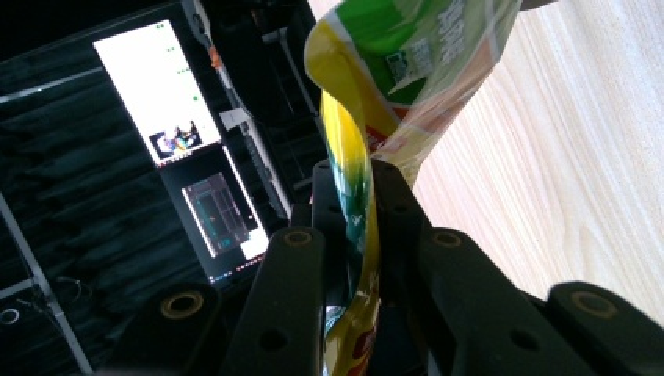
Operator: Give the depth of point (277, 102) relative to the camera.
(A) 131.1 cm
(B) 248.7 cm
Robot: A
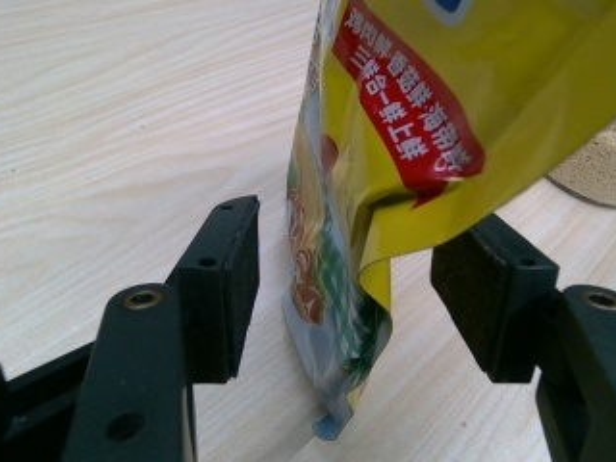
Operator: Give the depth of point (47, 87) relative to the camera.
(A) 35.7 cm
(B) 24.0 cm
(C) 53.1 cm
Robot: B
